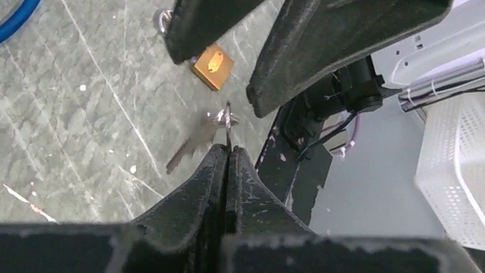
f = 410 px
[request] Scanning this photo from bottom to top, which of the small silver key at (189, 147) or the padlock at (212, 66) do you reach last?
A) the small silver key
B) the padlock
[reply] B
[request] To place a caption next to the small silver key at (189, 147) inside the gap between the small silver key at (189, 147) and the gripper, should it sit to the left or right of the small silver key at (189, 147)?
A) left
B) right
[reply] B
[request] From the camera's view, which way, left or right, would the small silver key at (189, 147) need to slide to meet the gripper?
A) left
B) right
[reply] B
